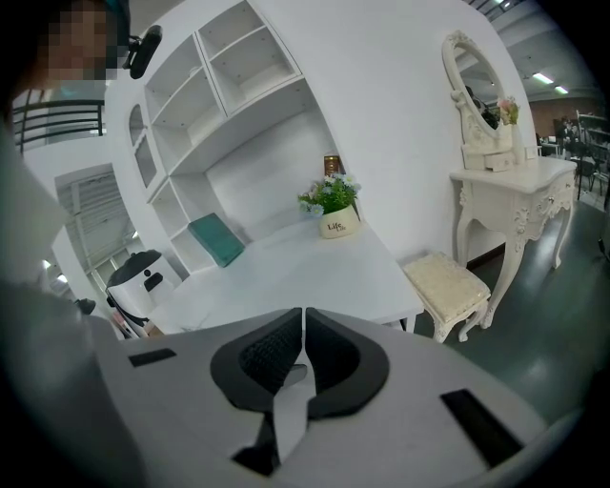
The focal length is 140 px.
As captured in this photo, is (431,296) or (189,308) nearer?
(189,308)

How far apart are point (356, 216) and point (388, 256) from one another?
0.598 ft

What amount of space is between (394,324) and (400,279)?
0.235 ft

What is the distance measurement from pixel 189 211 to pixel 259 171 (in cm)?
39.2

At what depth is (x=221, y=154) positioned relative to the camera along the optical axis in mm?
604

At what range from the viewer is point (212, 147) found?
487 mm

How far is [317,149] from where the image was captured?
0.59 m

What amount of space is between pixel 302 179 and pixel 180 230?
2.182ft

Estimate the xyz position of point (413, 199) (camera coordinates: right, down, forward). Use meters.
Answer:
(0.538, -0.203, 0.615)

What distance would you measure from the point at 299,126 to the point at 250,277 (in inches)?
25.99

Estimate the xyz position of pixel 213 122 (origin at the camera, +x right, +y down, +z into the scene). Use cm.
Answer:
(-49.7, -62.7, 56.0)

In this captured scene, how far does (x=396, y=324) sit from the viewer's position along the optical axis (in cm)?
18.3

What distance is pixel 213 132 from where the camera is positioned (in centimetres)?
39.1

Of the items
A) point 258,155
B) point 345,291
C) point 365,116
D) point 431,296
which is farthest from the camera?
point 258,155

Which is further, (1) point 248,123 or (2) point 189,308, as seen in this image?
(1) point 248,123

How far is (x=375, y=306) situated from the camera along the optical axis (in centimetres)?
18.6

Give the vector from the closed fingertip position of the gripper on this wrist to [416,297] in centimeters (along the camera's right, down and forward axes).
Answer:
(15.9, 2.7, 5.6)

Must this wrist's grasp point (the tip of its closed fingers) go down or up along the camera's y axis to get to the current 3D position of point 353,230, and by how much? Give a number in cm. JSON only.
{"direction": "up", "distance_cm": 8.2}

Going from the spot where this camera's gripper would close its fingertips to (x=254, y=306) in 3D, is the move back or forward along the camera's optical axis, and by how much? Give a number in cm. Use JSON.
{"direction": "forward", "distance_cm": 19.2}

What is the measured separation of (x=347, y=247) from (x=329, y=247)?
0.180 ft

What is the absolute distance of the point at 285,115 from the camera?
50.7cm

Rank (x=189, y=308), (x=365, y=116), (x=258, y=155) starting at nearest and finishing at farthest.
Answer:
(x=189, y=308) < (x=365, y=116) < (x=258, y=155)

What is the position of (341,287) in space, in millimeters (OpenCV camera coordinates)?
(64, 86, 251)

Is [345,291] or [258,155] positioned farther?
[258,155]

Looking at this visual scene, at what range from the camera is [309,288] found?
0.934ft

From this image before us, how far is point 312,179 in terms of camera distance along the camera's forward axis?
65.1 cm

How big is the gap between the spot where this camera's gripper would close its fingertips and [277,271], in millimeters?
303
